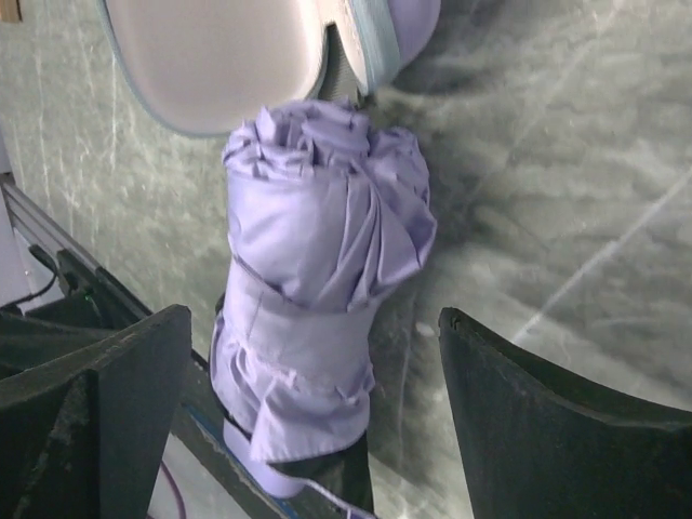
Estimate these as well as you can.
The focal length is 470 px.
Relative to the case near [220, 58], is steering to the left a move toward or away from it? Answer: toward
Someone directly in front of the camera, looking back at it, wants to face the case near [220, 58]. Should they turn left or right? Answer: right
